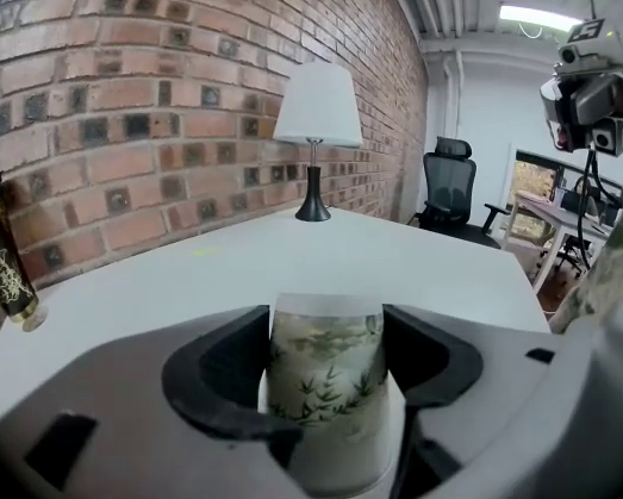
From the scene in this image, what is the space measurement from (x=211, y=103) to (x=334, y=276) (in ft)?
1.33

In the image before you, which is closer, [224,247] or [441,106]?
[224,247]

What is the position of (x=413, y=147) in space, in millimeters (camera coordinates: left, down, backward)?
(-1138, -1117, -1604)

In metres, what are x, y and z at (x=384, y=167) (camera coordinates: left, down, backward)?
(-0.483, -0.541, -1.053)

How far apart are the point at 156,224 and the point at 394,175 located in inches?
59.22

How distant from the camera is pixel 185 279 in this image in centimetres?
23.5

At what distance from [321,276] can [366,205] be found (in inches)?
33.85

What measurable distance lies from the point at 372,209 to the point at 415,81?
1565 millimetres

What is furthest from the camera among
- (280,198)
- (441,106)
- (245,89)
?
(441,106)

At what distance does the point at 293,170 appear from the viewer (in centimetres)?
50.2

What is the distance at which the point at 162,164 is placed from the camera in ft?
0.84

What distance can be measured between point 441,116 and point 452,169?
1683 mm

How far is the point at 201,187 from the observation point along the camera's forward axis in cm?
33.2

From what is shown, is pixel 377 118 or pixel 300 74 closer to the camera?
pixel 300 74

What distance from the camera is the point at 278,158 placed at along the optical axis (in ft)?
1.46

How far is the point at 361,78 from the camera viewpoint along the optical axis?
569 millimetres

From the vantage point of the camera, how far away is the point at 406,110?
3.756ft

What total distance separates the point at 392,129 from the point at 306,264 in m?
1.25

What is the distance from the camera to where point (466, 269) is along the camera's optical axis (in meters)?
0.25

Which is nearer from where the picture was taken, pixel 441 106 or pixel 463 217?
pixel 463 217

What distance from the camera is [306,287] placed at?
233mm

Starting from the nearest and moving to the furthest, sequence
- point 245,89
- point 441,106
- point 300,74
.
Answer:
point 300,74 → point 245,89 → point 441,106

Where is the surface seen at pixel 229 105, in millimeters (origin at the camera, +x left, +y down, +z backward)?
(183, -301, -294)
